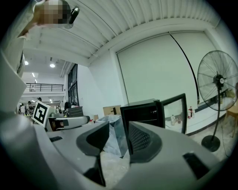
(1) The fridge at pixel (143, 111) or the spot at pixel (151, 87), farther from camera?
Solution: spot at pixel (151, 87)
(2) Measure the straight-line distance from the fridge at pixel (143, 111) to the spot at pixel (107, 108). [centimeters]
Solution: 108.0
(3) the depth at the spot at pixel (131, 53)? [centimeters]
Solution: 132.2
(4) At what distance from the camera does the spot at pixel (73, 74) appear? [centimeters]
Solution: 368.6
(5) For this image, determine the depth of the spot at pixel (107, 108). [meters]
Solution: 1.430
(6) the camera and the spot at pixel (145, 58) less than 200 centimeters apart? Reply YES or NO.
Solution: YES
